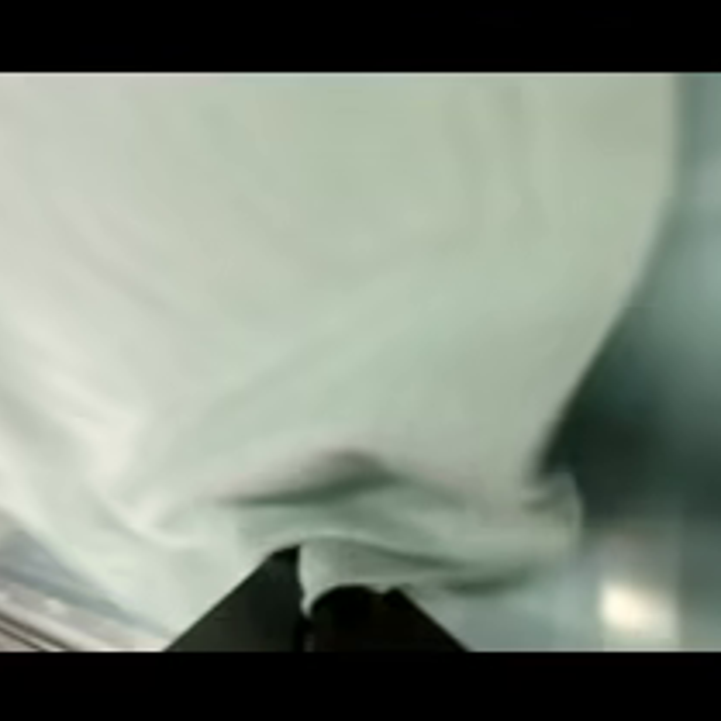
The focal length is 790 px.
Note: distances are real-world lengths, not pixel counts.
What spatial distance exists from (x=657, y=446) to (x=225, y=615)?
0.079 m

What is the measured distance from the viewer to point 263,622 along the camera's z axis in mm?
138

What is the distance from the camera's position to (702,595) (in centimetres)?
14.3

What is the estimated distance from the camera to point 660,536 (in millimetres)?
140

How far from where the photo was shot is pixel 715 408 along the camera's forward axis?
0.391 ft

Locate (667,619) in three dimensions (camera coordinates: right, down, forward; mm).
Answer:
(58, 49, 151)

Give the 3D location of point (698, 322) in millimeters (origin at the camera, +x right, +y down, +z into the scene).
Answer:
(46, -5, 112)

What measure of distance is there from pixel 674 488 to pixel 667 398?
19 mm

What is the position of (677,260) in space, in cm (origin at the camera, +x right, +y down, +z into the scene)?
(4.2, -1.3, 10.9)

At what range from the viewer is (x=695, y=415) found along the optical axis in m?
0.122

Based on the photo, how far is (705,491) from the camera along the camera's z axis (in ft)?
0.423

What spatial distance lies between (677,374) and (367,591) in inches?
2.84

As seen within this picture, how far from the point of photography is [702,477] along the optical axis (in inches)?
5.04

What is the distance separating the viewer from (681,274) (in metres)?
0.110

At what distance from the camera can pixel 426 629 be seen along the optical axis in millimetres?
137
